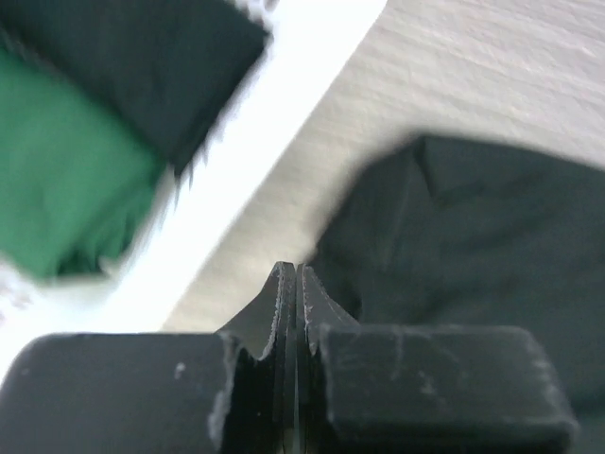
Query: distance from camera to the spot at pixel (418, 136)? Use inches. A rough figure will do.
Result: 9
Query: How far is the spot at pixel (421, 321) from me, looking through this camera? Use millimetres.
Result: 244
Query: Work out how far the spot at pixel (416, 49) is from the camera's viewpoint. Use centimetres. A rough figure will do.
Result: 22
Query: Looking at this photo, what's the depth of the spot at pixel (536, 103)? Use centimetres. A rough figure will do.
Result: 23
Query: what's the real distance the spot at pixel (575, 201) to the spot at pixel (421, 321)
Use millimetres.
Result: 128
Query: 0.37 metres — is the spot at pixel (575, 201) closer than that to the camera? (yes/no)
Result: yes
